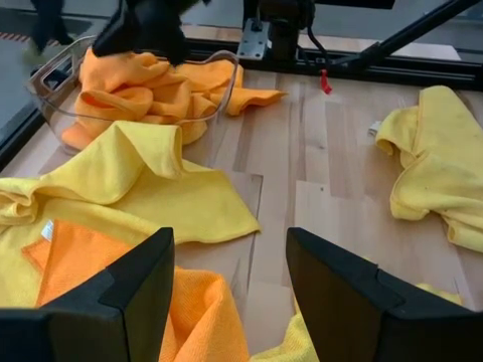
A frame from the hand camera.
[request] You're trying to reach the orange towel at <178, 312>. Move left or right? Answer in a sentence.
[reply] I'm going with left.
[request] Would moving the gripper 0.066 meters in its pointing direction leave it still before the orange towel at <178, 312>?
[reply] Yes
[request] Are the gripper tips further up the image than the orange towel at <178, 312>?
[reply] Yes.
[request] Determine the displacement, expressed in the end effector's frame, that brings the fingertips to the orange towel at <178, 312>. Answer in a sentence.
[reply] It's 0.032 meters left, 0.152 meters down and 0.138 meters forward.
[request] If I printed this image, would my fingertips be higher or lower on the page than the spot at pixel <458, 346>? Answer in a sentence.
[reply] In the image, the fingertips appear higher than the spot at pixel <458, 346>.
